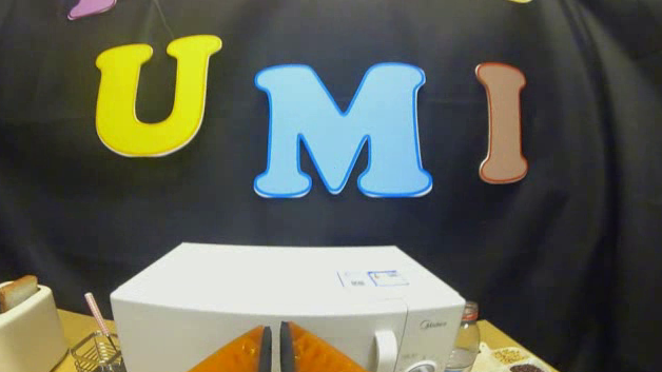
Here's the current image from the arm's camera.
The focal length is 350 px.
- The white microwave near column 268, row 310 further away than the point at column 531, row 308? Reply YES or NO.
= NO
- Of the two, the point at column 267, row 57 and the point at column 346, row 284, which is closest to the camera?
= point at column 346, row 284
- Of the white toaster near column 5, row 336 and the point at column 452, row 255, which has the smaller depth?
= white toaster near column 5, row 336
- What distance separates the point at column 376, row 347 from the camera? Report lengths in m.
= 0.330
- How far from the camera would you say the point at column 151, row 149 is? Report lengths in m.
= 0.635
